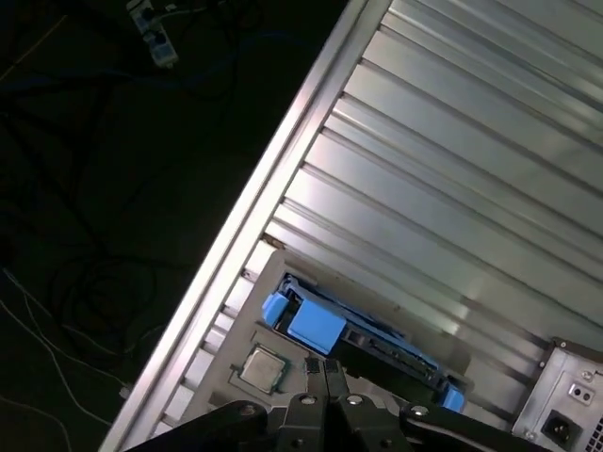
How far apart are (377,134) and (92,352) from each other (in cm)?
121.3

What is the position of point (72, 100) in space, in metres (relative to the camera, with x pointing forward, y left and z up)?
(1.181, 0.735, 0.419)

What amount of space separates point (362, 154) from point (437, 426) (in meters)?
0.299

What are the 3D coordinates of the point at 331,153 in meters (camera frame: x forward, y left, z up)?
(0.366, -0.029, 0.077)

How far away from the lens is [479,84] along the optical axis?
1.219ft

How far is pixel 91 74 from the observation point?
3.707ft

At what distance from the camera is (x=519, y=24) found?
1.229ft

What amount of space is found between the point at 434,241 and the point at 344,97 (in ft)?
0.554

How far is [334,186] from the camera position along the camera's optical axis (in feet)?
1.200

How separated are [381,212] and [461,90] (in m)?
0.147

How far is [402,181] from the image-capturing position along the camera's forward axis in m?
0.367

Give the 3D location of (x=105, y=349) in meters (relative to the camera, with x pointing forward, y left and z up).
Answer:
(1.189, 0.633, -0.383)

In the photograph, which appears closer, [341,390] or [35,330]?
[341,390]

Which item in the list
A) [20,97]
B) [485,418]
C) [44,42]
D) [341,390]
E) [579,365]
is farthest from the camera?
[44,42]

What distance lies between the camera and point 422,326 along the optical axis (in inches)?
14.27

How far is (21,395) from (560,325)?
1.488 m

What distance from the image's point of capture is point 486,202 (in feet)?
1.209

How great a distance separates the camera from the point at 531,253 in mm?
368

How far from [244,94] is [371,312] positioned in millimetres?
1036

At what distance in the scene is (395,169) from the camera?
14.48 inches

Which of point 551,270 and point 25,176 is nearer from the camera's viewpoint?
point 551,270

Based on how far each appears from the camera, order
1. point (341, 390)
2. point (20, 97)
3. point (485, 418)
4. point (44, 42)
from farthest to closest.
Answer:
point (44, 42)
point (20, 97)
point (485, 418)
point (341, 390)

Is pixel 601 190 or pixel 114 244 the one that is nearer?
pixel 601 190
